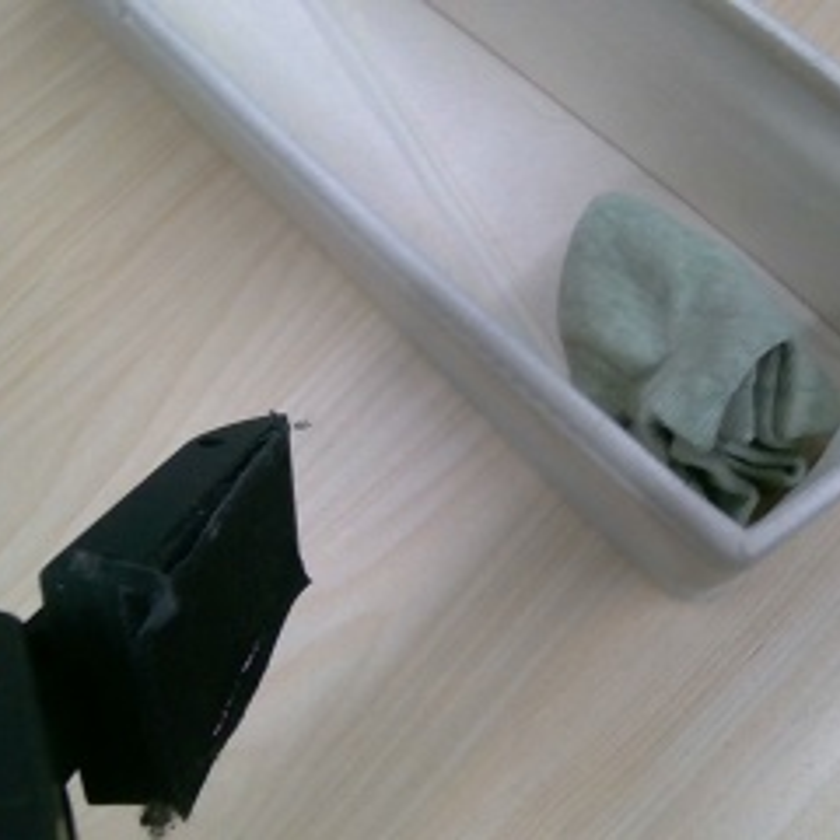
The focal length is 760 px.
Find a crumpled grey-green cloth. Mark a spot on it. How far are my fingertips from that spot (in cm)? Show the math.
Where the fingertips would meet: at (589, 470), depth ≈ 11.4 cm
Crumpled grey-green cloth: at (694, 355), depth ≈ 17.2 cm
Forward = object depth - fingertip depth = 17.2 - 11.4 = 5.8 cm
Right of the fingertips ≈ 2.9 cm
Down from the fingertips ≈ -2.2 cm
Total distance = √(forward² + right² + down²) = √(5.8² + 2.9² + (-2.2)²) = 6.8 cm
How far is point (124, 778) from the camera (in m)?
0.067
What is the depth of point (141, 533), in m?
0.069
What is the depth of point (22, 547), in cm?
27.0
